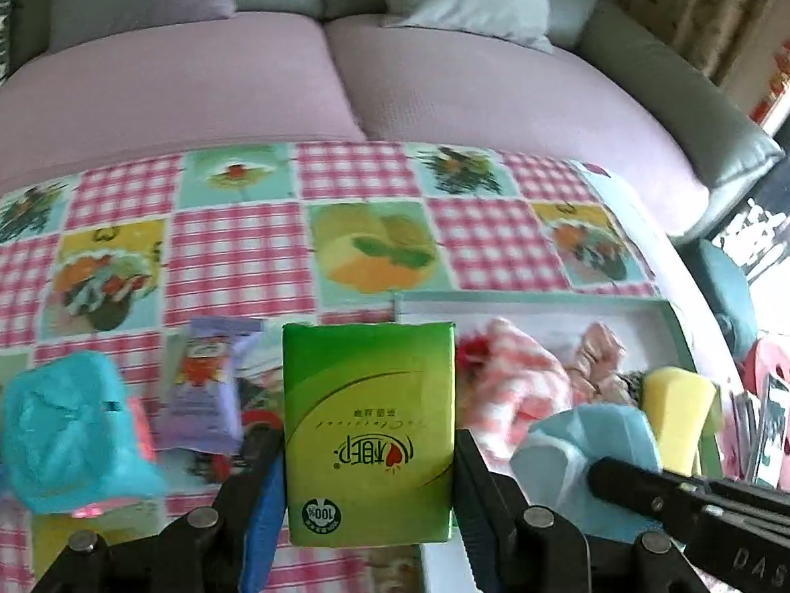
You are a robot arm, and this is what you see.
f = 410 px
### To place a cup beside the green tissue pack at pixel (368, 393) on the side away from the purple packet at pixel (201, 411), should it go right or left of the green tissue pack at pixel (368, 393) in the image?
Options: right | left
right

### If the gripper traveled in a straight line from the camera to each object, which trip would be longer, the green tissue pack at pixel (368, 393) or the purple packet at pixel (201, 411)?
Options: the green tissue pack | the purple packet
the purple packet

### If an object sitting exactly at the photo's centre swapped places with the purple packet at pixel (201, 411), which way would that object move, right or left?
Options: left | right
left

